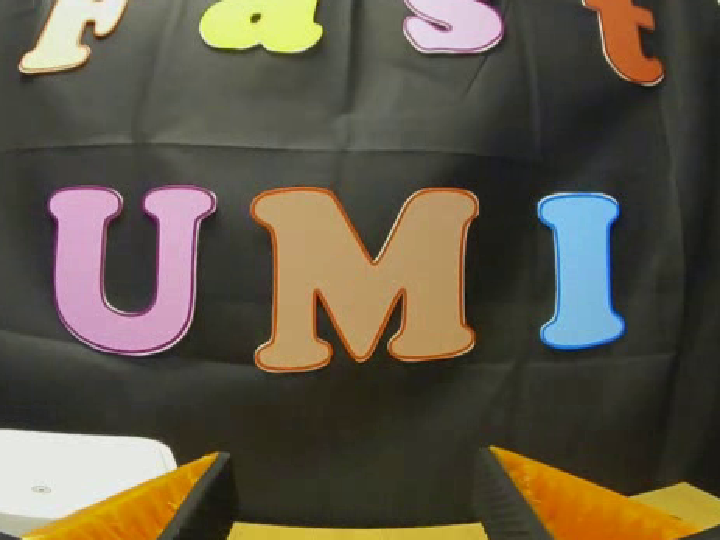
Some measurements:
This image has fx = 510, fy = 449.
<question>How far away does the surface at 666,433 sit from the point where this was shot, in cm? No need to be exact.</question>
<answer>68</answer>
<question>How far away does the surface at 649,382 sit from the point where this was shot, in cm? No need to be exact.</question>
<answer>69</answer>
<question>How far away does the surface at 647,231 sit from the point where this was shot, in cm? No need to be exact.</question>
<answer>70</answer>
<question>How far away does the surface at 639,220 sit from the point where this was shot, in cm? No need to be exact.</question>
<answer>71</answer>
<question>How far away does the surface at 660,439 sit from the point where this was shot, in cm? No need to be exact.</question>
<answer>69</answer>
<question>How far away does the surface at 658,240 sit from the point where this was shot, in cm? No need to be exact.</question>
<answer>70</answer>
